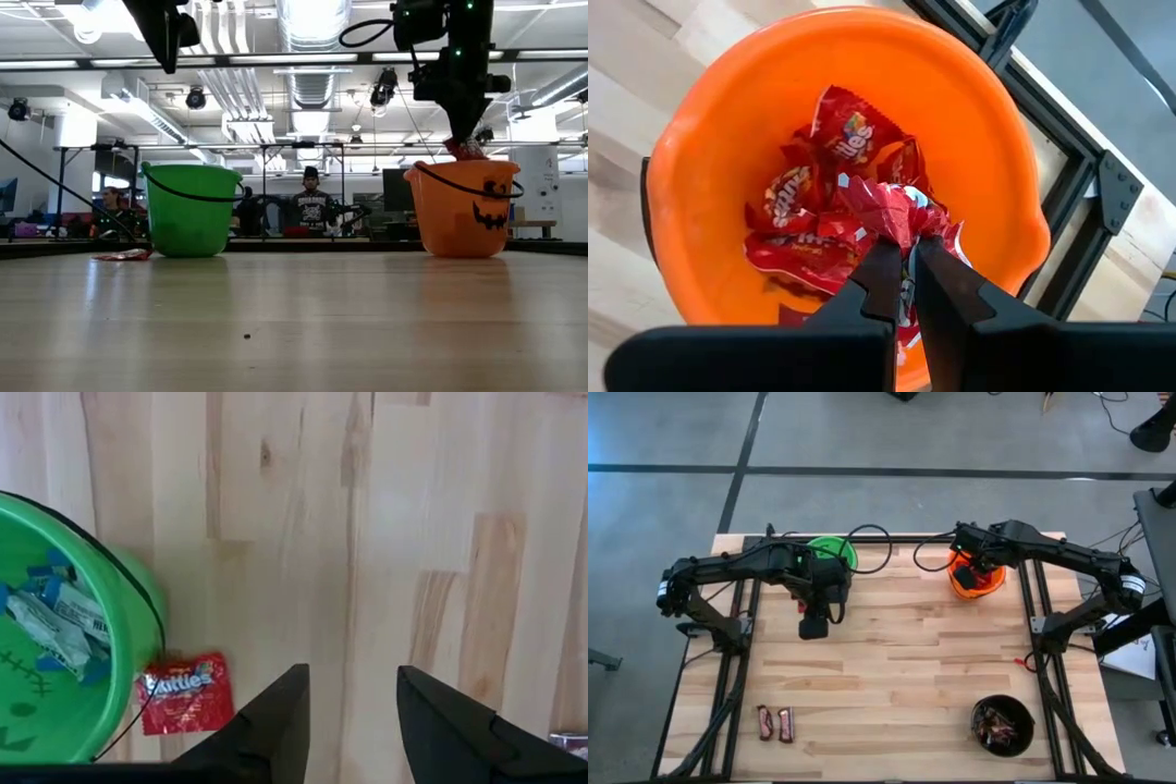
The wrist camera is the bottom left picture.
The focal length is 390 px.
Per the wrist feed, pointing the jaws at the green bucket at x=1, y=708 needs a move down.
Depth-wise, along the approach, the red packet at x=187, y=694 lies in front of the fingers by 20 centimetres.
To face the red packet at x=187, y=694 head-on, the arm should shift in its camera frame down.
Depth-wise, along the approach, the green bucket at x=1, y=708 lies in front of the fingers by 13 centimetres.
Aligning the TCP with the red packet at x=187, y=694 requires a shift to the left.
